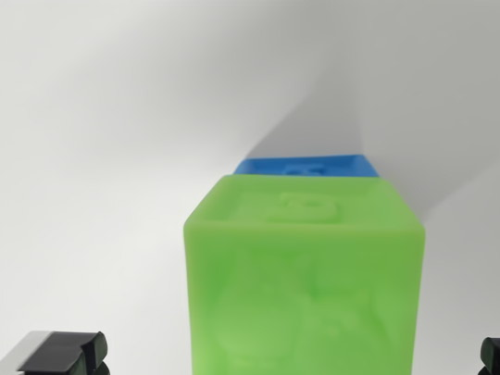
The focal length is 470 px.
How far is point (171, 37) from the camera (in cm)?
19.2
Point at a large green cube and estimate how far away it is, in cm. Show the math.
Position in the image: (306, 264)
Opposite edges: (189, 297), (417, 302)
Apparent size = sqrt((417 - 189)^2 + (302 - 297)^2) = 228 px
Real size: about 5.4 cm
Depth = focal length * real size / apparent size = 470 * 5.4 / 228 = 11.1 cm
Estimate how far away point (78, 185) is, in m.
0.211
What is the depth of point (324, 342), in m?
0.116
